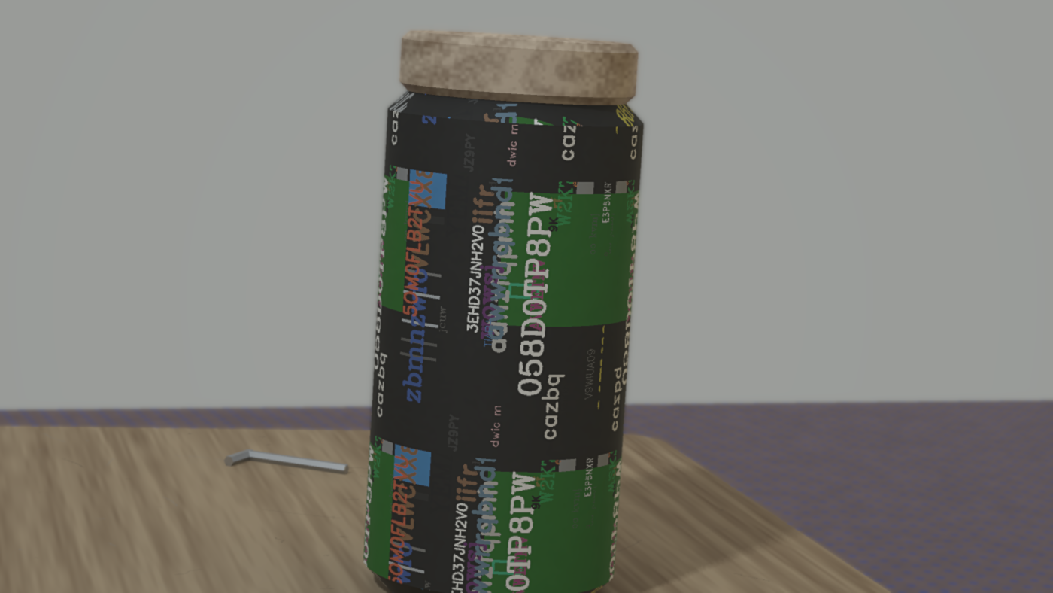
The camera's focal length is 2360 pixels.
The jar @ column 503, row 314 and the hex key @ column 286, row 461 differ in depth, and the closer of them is the jar.
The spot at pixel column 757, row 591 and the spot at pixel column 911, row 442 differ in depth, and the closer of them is the spot at pixel column 757, row 591.
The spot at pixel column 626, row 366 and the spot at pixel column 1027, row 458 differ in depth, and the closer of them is the spot at pixel column 626, row 366.
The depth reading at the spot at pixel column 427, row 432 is fifty-nine centimetres.
